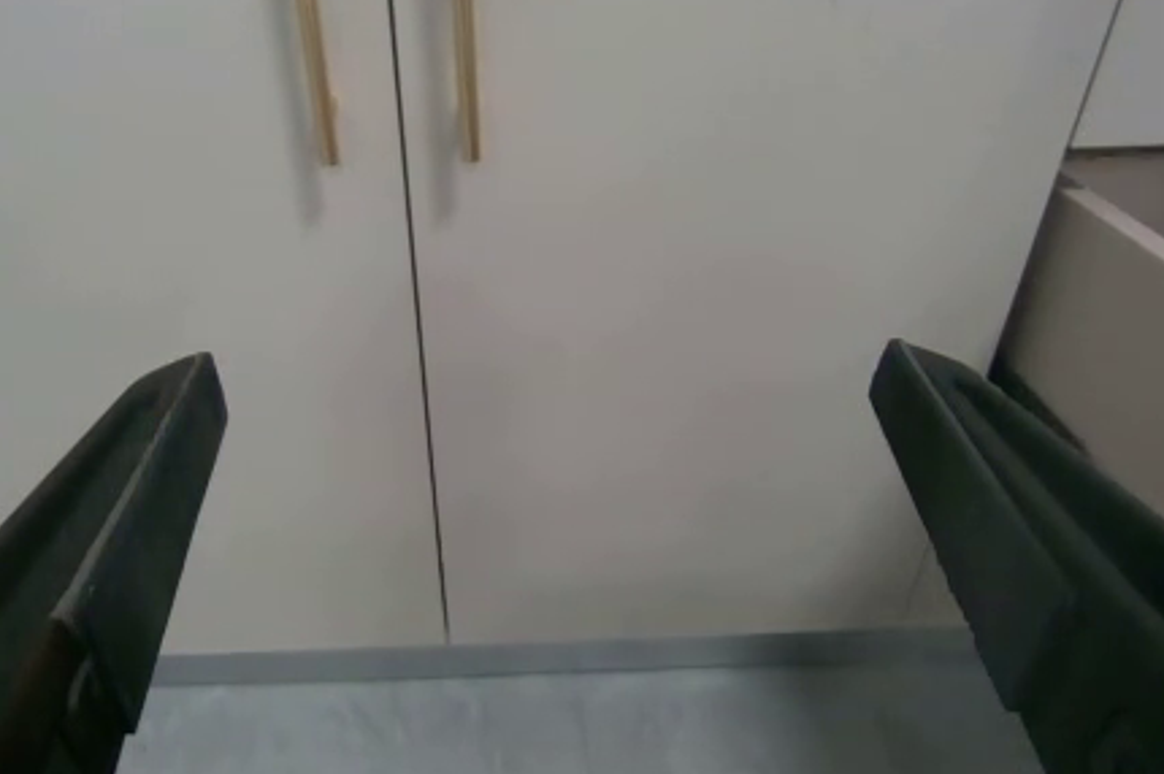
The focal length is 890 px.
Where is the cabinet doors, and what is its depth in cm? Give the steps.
Location: (710, 271)
Opposite edges: (423, 280), (1016, 280)
Span in pixels = 1016 - 423 = 593 px
Real span ≈ 39.3 cm
Depth = focal length · real span / span in pixels = 890 · 39.3 / 593 = 59.0 cm
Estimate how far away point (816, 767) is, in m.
0.794
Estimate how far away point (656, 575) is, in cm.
74.2
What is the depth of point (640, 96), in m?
0.508
